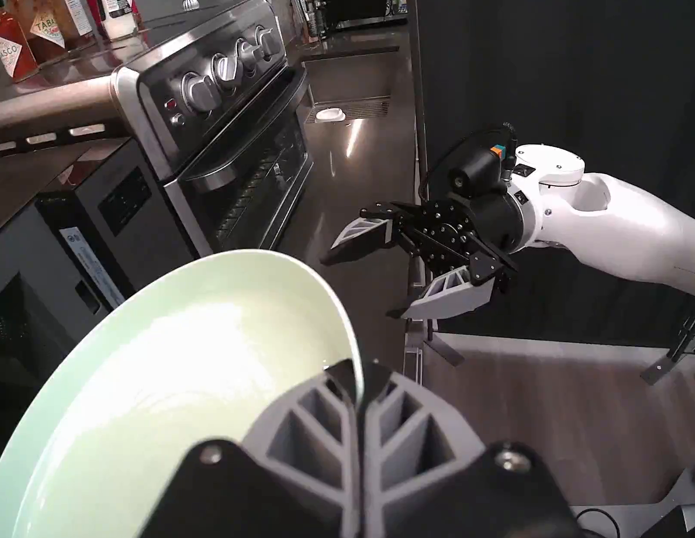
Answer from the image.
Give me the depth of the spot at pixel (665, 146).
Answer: Approx. 33.8 inches
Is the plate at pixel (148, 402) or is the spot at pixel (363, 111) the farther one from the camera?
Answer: The spot at pixel (363, 111)
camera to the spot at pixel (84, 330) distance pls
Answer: Approx. 13.0 inches
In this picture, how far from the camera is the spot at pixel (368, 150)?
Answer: Approx. 36.6 inches
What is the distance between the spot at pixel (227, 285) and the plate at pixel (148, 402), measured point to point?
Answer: Approx. 2.5 inches
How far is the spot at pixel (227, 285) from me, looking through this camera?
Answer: Approx. 7.8 inches
